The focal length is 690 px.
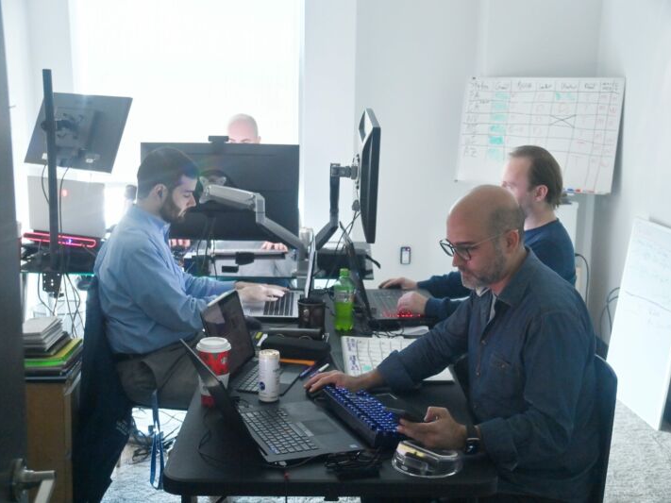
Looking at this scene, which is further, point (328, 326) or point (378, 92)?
point (378, 92)

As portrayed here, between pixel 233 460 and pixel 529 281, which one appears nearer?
pixel 233 460

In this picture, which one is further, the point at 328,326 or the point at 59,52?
the point at 59,52

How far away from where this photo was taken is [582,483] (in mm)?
1582

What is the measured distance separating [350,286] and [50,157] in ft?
4.54

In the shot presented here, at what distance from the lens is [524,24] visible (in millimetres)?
4161

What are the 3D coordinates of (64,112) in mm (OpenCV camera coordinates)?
(-1204, -617, 3084)

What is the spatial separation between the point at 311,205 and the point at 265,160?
5.42ft

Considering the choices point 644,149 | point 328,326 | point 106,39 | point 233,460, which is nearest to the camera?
point 233,460

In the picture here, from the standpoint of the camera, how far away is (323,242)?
271cm

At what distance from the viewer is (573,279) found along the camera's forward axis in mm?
2378

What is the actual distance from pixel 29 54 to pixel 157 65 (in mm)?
749

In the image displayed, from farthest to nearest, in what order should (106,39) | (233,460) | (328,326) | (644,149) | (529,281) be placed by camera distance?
(106,39), (644,149), (328,326), (529,281), (233,460)

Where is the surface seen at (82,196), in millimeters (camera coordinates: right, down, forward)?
(-1116, -242, 3060)

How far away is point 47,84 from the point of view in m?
2.76

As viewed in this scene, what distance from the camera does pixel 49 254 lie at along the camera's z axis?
9.72ft

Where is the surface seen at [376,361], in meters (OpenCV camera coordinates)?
(0.11, 0.31, 1.93)

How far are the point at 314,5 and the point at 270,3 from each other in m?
0.31

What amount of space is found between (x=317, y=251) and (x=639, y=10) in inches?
91.6

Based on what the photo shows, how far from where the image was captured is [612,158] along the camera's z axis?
397 cm

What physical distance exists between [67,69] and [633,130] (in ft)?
11.0

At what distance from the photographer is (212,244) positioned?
3248 mm

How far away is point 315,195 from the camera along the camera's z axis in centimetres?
443
